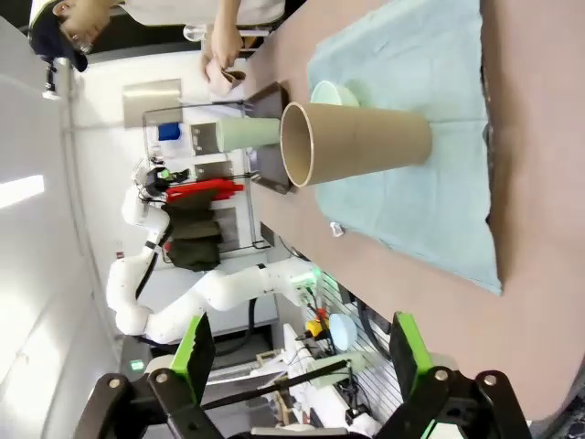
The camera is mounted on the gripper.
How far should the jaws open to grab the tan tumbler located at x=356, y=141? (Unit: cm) 7.6
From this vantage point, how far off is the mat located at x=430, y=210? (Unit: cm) 37.5
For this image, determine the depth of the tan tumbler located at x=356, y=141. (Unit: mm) 309
